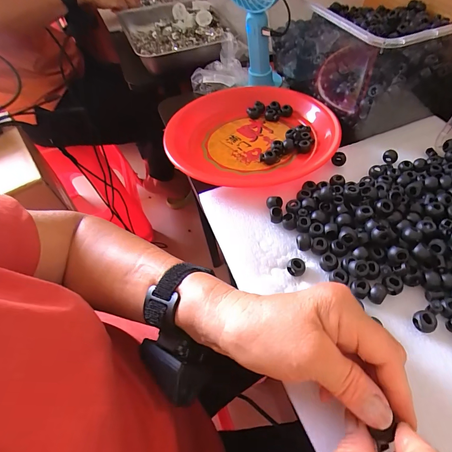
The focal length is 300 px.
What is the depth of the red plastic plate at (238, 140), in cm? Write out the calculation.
Edges: (162, 138), (341, 138)
Actual size ≈ 24.4 cm
Size in pixels = 341 − 162 = 179 px
Distance = focal length × actual size ÷ size in pixels = 300 × 24.4 ÷ 179 = 40.9 cm
